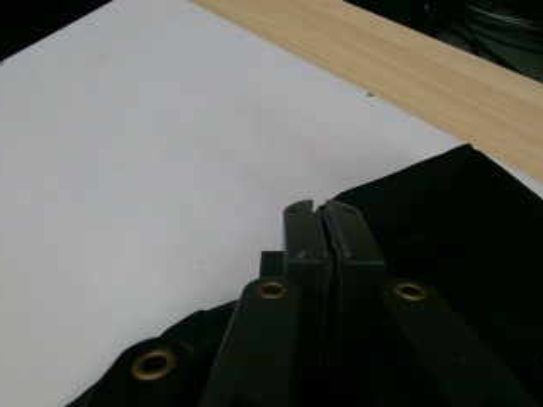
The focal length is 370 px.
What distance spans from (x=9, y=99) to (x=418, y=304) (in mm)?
255

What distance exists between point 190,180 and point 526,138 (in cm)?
18.9

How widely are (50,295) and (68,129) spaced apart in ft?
0.318

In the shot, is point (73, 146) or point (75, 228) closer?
point (75, 228)

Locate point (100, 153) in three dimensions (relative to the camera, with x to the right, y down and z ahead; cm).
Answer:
(-8.9, -2.6, 19.5)

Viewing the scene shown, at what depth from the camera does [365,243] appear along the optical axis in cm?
8.3

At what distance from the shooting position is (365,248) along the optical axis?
8.1 centimetres

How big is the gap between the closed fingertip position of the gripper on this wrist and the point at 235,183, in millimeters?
74

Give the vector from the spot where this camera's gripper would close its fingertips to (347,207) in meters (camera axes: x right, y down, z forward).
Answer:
(0.010, -0.005, -0.005)

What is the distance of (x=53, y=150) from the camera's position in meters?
0.199

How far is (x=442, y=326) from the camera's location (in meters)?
0.059

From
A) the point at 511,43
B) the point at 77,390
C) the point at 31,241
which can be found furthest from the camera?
the point at 511,43

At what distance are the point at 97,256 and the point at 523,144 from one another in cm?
22.9

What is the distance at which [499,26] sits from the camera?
1290 mm

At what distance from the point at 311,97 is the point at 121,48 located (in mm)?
132

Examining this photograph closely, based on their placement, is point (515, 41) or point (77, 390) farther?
point (515, 41)

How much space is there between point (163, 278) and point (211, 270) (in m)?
0.020

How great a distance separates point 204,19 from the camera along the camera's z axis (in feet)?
0.827

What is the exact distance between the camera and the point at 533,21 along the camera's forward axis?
125.2 centimetres

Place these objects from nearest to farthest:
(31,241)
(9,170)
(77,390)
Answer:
(77,390)
(31,241)
(9,170)

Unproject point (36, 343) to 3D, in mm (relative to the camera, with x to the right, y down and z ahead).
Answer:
(-91, 54, 145)

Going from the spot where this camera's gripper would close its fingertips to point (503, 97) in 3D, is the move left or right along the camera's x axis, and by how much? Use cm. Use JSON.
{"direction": "right", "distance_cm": 13.2}

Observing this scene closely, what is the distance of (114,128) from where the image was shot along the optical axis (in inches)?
8.04

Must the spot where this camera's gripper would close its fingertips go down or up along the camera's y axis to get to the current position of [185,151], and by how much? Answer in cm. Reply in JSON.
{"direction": "up", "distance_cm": 3.3}

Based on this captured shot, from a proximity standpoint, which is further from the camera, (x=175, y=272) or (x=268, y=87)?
(x=268, y=87)

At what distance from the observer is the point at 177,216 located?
0.561 ft

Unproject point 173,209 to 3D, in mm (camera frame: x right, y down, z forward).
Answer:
(-45, 3, 173)
